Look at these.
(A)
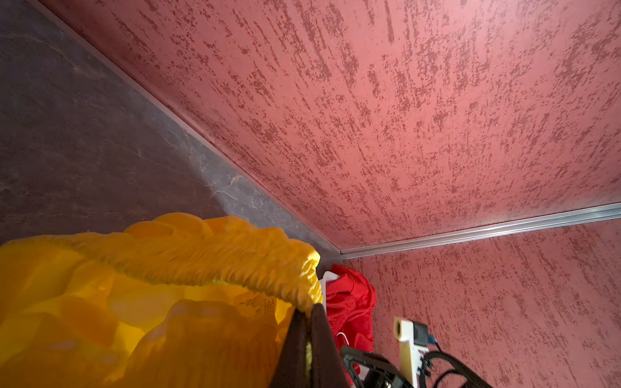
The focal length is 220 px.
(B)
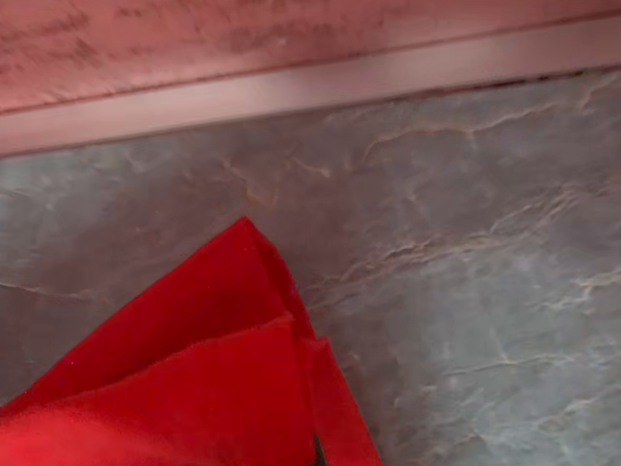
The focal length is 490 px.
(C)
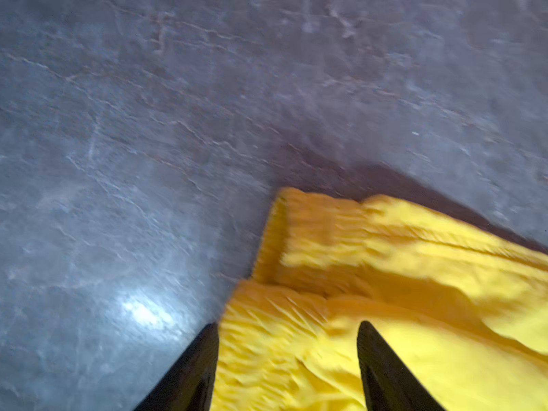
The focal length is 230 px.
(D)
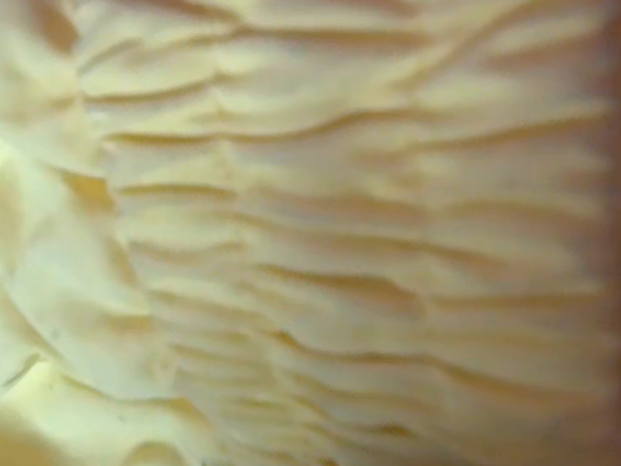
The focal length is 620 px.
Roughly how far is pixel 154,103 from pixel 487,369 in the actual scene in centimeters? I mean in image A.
Around 110.2 cm, point to point.
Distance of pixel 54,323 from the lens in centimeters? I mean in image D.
Maybe 9.5 cm.
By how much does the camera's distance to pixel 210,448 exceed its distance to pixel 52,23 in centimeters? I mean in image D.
Just about 3.2 cm.
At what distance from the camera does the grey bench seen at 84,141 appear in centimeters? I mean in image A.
The camera is 27.9 cm from the grey bench seen at 84,141.
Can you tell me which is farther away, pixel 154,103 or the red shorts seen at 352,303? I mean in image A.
Farther: the red shorts seen at 352,303
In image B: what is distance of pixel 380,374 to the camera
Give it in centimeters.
Approximately 18.4 cm.
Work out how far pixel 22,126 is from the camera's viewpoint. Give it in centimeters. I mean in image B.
I'd say 22.5 cm.
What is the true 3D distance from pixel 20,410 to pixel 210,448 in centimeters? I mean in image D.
About 4.5 cm.
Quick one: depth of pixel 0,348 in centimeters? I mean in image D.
About 11.1 cm from the camera.
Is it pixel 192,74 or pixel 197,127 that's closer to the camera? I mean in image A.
Pixel 192,74 is in front.
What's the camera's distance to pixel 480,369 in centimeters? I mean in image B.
The depth is 18.0 cm.
